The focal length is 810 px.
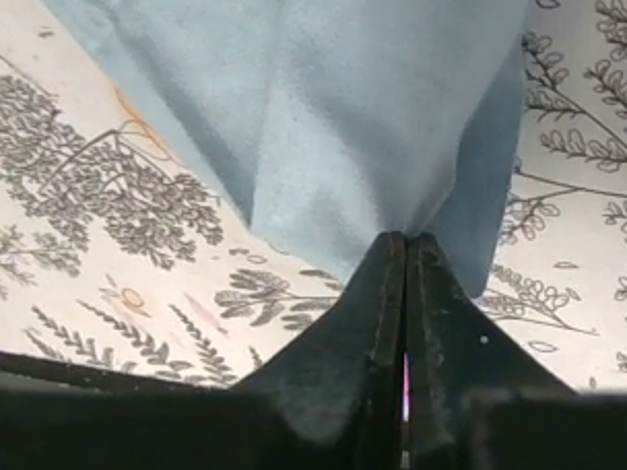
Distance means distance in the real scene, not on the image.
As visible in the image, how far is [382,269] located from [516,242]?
5.9 centimetres

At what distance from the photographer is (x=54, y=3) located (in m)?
0.19

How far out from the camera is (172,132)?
19.4 cm

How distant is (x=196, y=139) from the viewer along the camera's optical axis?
0.19 metres

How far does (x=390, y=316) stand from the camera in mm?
102

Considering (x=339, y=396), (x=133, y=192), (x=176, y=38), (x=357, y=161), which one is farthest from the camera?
(x=133, y=192)

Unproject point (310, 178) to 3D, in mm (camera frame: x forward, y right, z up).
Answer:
(165, 0, 12)

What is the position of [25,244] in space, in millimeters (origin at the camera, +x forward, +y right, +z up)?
(276, -92, -2)

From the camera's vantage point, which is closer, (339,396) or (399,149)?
(339,396)

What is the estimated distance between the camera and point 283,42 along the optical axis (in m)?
0.16

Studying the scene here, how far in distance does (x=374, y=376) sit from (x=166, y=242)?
0.523 feet

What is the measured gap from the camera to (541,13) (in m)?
0.14

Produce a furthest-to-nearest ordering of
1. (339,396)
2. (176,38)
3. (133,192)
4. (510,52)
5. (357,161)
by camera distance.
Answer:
(133,192) → (176,38) → (357,161) → (510,52) → (339,396)

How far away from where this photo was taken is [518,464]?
32 mm

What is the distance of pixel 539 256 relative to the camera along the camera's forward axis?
171 millimetres

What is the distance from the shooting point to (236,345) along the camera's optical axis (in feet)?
0.83

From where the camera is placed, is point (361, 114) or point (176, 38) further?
point (176, 38)

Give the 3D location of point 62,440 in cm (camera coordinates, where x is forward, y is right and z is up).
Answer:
(3.5, -1.0, -0.8)

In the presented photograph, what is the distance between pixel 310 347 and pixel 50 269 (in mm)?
203

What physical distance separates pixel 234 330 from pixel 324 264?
3.03 inches

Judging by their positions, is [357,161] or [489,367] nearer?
[489,367]
